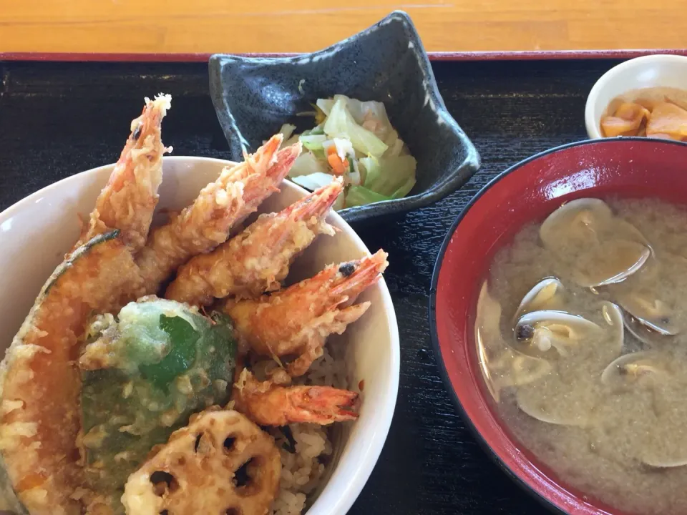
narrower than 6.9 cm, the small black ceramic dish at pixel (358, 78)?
no
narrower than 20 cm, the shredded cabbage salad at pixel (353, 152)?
yes
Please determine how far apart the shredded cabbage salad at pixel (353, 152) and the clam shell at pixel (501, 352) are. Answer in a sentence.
I get 11.9 cm.
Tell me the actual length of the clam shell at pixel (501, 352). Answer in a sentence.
I'd say 3.7 cm.
